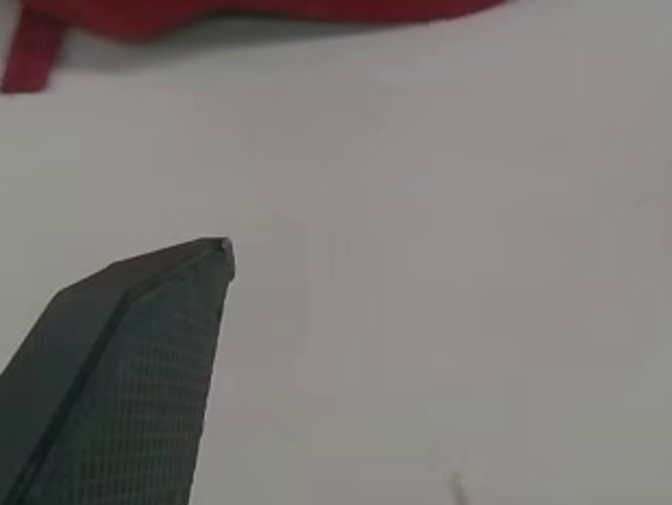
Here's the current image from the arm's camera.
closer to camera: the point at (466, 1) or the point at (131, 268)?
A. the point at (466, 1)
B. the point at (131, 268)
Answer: B
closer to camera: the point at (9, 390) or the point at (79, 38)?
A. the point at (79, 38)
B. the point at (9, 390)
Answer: B
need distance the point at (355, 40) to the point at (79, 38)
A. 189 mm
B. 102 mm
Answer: B
